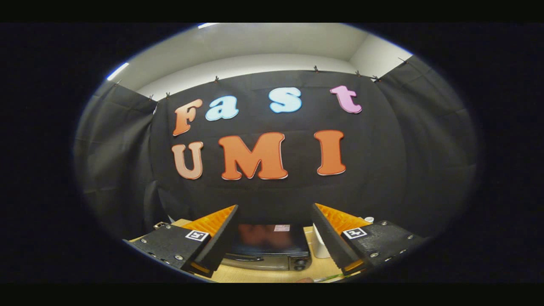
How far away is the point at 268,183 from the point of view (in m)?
0.892

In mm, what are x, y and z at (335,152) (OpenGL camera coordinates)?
(412, 25, -878)

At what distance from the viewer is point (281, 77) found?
0.997 m

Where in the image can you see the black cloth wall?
(272, 191)

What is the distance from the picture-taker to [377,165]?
0.848 meters

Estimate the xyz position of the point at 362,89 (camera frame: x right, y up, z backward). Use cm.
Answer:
(80.1, 69.5, -92.5)

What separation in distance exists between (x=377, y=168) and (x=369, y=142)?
9.60 inches

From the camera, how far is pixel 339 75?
0.953 metres

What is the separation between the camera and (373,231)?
0.200 feet

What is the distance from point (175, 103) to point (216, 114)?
24.84 inches

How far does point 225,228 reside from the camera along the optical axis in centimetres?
9.3

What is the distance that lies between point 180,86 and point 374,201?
2.627 metres

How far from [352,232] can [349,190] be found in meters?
0.930

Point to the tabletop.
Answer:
[272, 275]

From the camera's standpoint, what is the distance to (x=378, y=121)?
888mm

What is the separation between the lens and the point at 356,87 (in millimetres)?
930
